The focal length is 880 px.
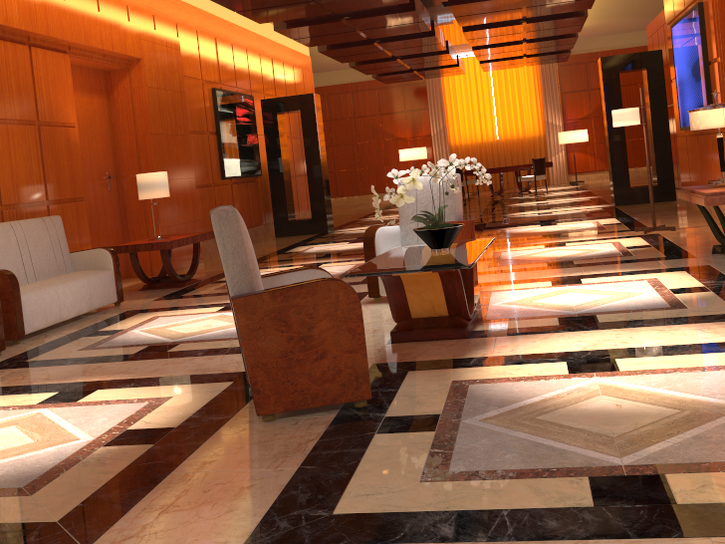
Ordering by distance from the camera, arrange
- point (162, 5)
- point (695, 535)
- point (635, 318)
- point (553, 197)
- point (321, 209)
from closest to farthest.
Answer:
point (695, 535) → point (635, 318) → point (162, 5) → point (321, 209) → point (553, 197)

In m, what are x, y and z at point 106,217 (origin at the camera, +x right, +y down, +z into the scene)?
(-3.14, -0.67, 10.76)

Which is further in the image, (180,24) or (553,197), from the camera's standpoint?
(553,197)

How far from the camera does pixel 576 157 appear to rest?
25.9 m

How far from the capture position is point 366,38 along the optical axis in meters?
15.4

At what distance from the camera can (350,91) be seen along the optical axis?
26.9m

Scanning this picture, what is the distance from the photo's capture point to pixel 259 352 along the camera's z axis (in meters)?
3.90

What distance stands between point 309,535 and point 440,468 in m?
0.63

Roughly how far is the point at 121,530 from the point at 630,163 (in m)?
24.6

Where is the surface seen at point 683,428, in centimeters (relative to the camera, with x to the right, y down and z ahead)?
(118, 57, 332)

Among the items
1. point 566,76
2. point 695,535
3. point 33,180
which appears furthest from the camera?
point 566,76

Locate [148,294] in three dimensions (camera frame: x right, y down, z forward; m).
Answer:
(-2.24, 0.23, 9.28)

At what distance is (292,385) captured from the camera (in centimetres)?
394

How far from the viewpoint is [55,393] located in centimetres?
503

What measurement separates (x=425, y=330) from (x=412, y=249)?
80 cm

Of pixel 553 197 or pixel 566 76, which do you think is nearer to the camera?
pixel 553 197

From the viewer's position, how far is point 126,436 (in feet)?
13.1

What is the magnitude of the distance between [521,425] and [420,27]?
1163cm

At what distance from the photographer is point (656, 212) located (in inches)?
499

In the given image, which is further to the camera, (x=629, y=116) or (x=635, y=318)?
(x=629, y=116)

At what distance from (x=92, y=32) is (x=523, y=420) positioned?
7.72m

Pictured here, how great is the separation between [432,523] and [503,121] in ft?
79.5

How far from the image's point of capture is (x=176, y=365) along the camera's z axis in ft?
17.9
